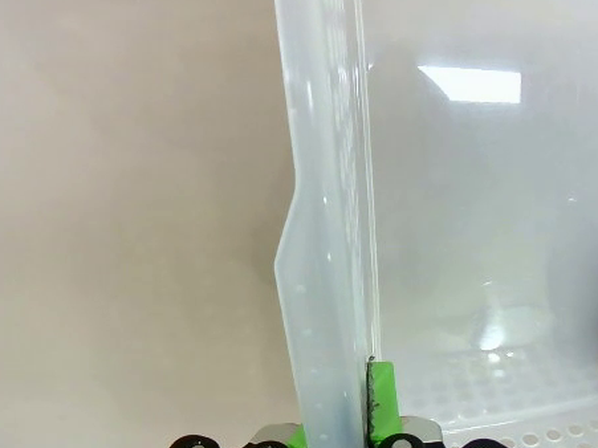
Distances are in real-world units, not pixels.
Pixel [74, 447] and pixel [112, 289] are 16.5 centimetres apart.
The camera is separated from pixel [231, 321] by 22.4 centimetres.
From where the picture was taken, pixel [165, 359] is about 24.2 centimetres away.
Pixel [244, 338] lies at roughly 22.7 centimetres from the camera.
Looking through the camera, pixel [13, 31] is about 17.8 centimetres away.
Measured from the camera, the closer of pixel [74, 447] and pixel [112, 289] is pixel [112, 289].
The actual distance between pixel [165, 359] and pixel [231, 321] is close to 5.0 centimetres.
